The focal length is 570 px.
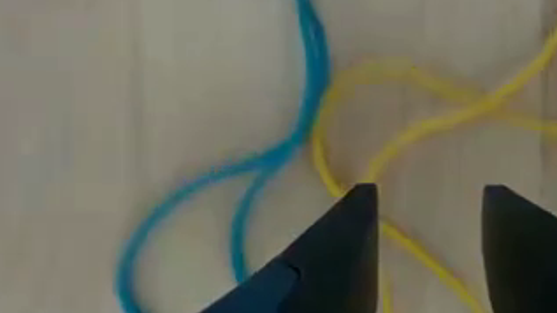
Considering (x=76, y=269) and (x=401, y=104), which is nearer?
(x=401, y=104)

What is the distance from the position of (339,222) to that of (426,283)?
5.9 centimetres

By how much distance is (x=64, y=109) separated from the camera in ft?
0.47

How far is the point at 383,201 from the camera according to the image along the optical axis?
13.3 cm

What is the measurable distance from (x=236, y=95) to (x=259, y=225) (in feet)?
0.10

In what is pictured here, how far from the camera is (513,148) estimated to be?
125mm

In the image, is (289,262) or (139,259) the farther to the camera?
(139,259)

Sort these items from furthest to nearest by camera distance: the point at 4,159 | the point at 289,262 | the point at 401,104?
the point at 4,159, the point at 401,104, the point at 289,262

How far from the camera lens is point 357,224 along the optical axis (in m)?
0.09

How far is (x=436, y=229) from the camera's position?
5.19 inches

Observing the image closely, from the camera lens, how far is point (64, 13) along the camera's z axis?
14.0 cm

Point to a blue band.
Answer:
(313, 55)

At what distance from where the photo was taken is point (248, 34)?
132 millimetres

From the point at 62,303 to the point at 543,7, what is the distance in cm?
13.7

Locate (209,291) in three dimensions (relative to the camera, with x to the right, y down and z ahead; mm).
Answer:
(-16, 33, 146)

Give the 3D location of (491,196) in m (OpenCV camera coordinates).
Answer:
(0.038, 0.007, 0.097)

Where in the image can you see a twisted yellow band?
(480,106)

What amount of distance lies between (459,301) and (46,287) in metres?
0.10

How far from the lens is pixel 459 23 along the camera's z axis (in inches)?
4.82
